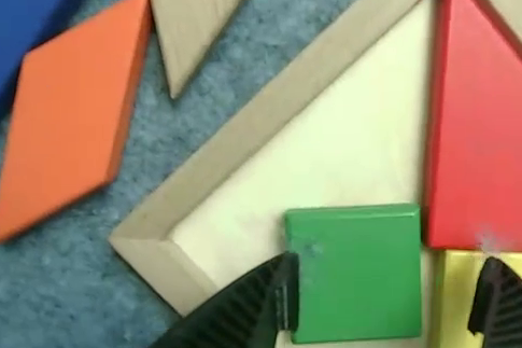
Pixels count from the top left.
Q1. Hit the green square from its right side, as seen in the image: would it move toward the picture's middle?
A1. yes

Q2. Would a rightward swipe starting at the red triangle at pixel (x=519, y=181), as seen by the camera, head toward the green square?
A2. no

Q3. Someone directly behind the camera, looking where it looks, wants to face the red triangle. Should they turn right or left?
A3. right

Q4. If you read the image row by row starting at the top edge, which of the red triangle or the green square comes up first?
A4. the red triangle

